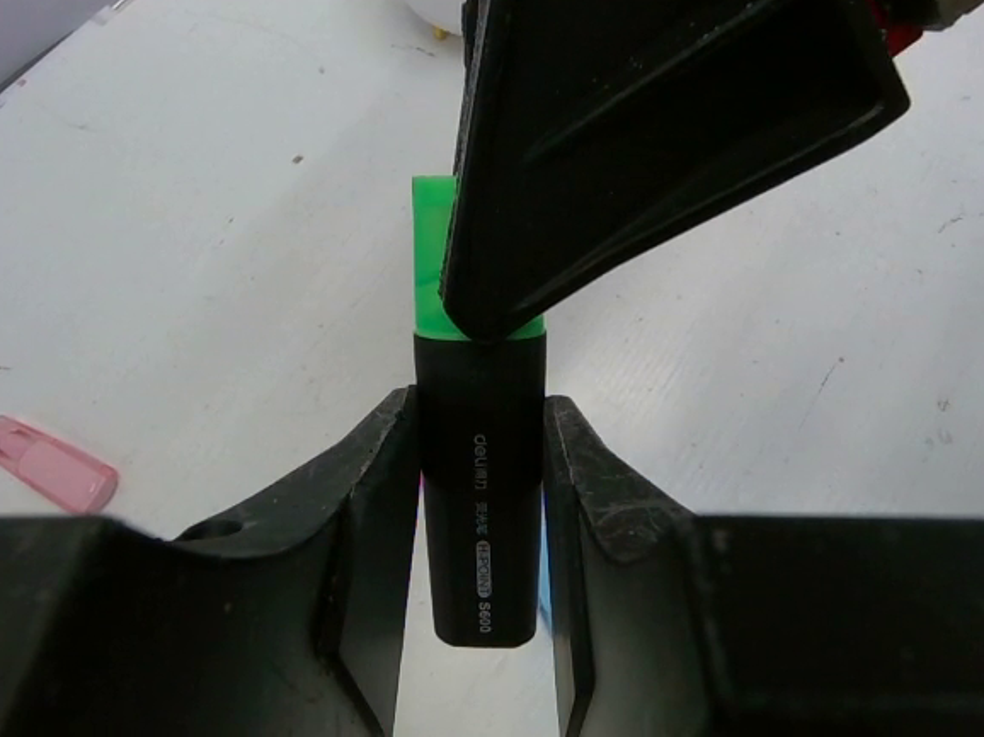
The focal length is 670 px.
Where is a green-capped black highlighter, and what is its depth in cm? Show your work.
Location: (480, 392)
Endpoints: (418, 413), (541, 411)
Size in the image = √((541 − 418)² + (413 − 411)²) = 123 px
Real size ≈ 2.6 cm
Distance = focal length × real size / size in the image = 670 × 2.6 / 123 = 14.2 cm
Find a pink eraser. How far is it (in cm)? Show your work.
Location: (65, 474)
Endpoints: (32, 487), (57, 441)
Size in the image = √((57 − 32)² + (487 − 441)²) = 52 px
Real size ≈ 2.5 cm
Distance = focal length × real size / size in the image = 670 × 2.5 / 52 = 32.2 cm
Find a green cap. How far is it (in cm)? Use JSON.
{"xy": [431, 193], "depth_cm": 13.0}
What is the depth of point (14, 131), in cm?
45.2
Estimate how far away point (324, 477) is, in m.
0.095
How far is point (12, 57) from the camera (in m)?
0.493
